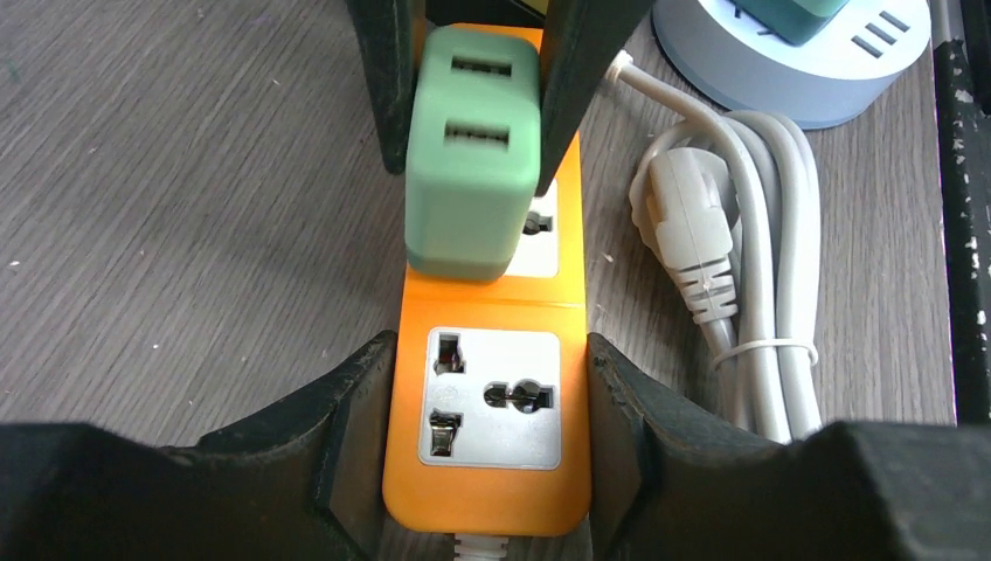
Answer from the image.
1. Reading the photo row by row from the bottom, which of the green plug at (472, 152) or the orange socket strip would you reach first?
the orange socket strip
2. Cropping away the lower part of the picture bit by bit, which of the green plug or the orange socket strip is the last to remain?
the green plug
